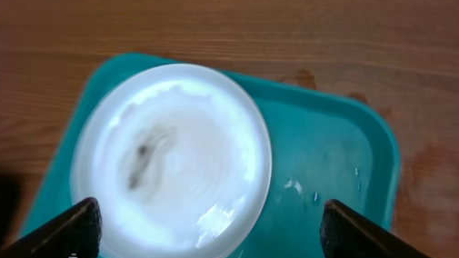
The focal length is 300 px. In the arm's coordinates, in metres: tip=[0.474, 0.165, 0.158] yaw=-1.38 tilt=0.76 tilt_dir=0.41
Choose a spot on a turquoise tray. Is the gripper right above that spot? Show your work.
Turquoise tray: pixel (336, 157)
Going straight down, the gripper lands at: (250, 207)
Error right in the image ~ 0.072 m
Error up in the image ~ 0.038 m
Image right, in the arm's axes = (cos(yaw), sin(yaw)) = (cos(-1.38), sin(-1.38)) = (0.190, -0.982)
Image up, in the arm's axes = (-sin(yaw), cos(yaw)) = (0.982, 0.190)
Move = error right * image right + error up * image up = 0.072 * (0.190, -0.982) + 0.038 * (0.982, 0.190) = (0.051, -0.063) m
Goal = tip + move = (0.474, 0.165) + (0.051, -0.063) = (0.525, 0.102) m
Length of the move = sqrt(0.051**2 + (-0.063)**2) = 0.081 m
Lined up (within 0.02 m)? 0.081 >= 0.02, so no
